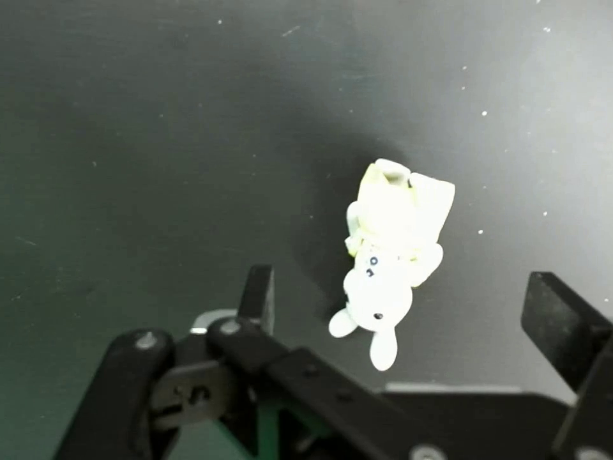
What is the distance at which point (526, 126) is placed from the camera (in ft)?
0.691

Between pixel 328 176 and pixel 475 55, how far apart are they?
0.082m

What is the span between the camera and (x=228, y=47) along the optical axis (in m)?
0.204

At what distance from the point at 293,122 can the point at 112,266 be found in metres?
0.121

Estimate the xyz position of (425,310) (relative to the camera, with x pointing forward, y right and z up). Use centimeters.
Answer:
(24.8, 6.3, -4.3)

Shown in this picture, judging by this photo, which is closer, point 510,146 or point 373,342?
point 510,146

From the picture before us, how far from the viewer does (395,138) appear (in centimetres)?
21.5

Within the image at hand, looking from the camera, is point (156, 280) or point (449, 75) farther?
point (156, 280)

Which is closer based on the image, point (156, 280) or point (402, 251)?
point (402, 251)

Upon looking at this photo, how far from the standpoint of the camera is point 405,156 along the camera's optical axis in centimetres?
21.8

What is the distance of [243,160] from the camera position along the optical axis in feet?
0.730

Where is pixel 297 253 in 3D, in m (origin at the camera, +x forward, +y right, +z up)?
(0.239, -0.005, -0.012)

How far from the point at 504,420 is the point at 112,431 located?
0.233 ft

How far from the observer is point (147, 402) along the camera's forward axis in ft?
0.296

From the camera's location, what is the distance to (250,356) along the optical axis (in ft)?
0.339

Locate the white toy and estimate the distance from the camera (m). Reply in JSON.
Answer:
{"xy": [392, 259], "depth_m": 0.211}

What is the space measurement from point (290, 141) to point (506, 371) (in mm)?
175

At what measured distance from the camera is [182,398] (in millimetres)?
113
